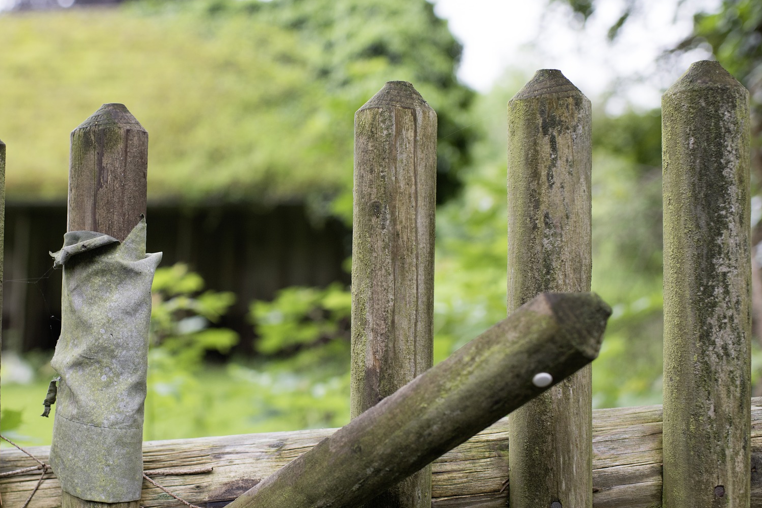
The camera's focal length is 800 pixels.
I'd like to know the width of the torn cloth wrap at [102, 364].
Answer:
approximately 7.8 centimetres
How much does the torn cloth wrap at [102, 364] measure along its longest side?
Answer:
approximately 22.0 centimetres
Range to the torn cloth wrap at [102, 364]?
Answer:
approximately 66.0 centimetres
